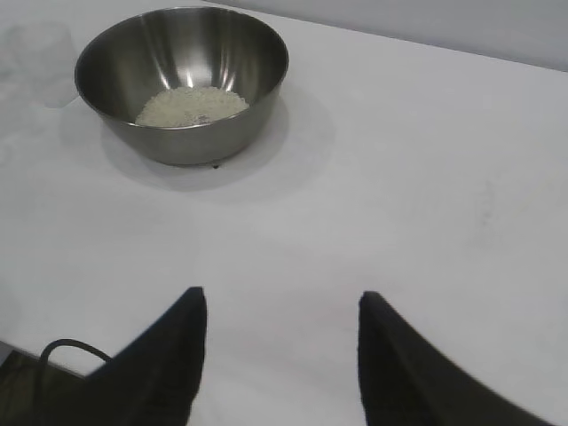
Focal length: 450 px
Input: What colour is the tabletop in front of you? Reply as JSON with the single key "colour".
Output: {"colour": "white"}
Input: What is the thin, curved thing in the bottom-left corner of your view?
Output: A black cable
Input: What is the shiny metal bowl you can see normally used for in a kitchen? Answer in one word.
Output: Mixing
Input: Find the depth of point (141, 367). Reply in plain English.
Output: The distance between the lens and point (141, 367) is 0.081 m.
